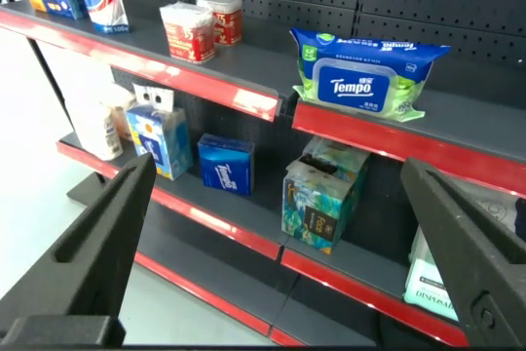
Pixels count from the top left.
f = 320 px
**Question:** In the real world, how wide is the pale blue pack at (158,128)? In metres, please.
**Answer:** 0.167

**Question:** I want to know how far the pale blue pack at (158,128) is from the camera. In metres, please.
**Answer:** 0.855

